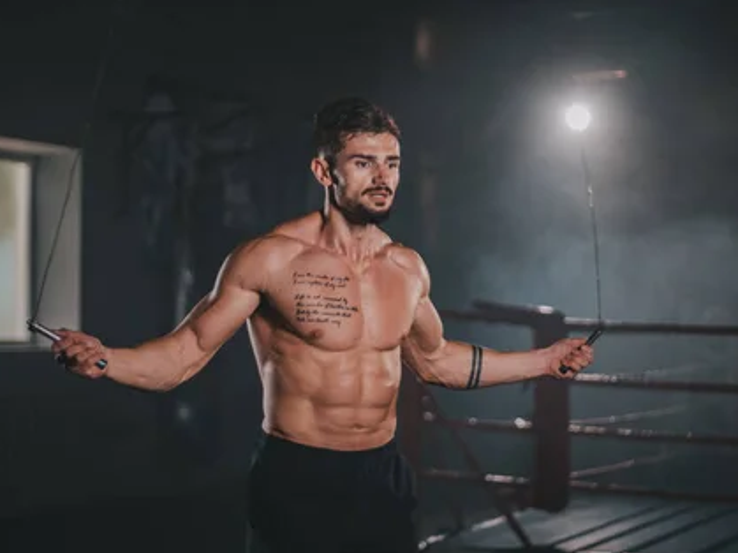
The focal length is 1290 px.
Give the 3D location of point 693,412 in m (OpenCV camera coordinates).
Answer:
(3.17, 1.34, 12.58)

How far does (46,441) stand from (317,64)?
4.39m

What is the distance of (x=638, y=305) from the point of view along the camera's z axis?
14750 millimetres

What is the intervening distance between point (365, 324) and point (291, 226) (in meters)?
0.31

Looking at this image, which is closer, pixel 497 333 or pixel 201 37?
pixel 201 37

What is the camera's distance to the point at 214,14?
34.8ft

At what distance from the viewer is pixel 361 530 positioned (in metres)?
3.11

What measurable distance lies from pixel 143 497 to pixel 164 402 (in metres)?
0.79

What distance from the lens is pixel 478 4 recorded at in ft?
35.1

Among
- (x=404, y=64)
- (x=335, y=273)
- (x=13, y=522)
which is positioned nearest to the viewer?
(x=335, y=273)

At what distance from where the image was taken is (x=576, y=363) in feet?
11.4

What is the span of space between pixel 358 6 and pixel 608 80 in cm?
353

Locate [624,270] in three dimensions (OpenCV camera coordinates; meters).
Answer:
(2.94, -0.07, 14.81)

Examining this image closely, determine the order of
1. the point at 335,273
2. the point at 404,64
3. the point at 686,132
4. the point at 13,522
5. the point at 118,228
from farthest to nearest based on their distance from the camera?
the point at 686,132 > the point at 404,64 > the point at 118,228 > the point at 13,522 > the point at 335,273

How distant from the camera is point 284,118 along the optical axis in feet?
36.6

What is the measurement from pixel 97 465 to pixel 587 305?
6.87 m

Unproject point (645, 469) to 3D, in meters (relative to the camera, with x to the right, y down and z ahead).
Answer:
(2.40, 1.68, 11.17)

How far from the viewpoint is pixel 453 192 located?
1230 centimetres

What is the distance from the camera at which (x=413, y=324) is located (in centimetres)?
344

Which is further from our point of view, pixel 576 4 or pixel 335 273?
pixel 576 4

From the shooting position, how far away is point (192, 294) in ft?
31.9

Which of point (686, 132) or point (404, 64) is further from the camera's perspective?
point (686, 132)

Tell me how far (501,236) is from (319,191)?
2.66 meters
